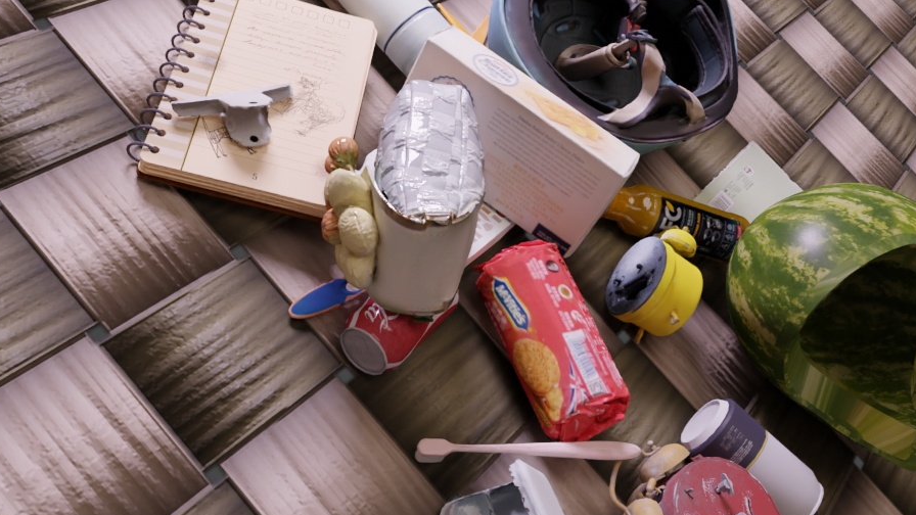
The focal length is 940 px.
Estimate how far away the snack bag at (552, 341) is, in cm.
77.4
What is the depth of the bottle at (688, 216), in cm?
93.9
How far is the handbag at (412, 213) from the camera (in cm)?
70.9
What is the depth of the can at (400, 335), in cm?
73.0
